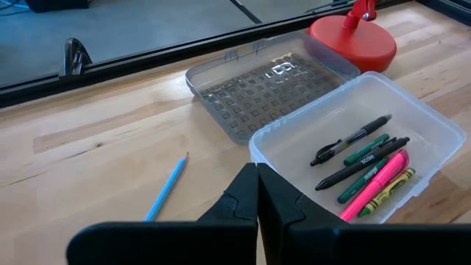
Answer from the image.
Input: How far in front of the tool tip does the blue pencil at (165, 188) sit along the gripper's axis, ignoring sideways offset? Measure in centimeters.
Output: 10.9
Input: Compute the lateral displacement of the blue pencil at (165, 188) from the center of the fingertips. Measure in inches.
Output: left by 3.2
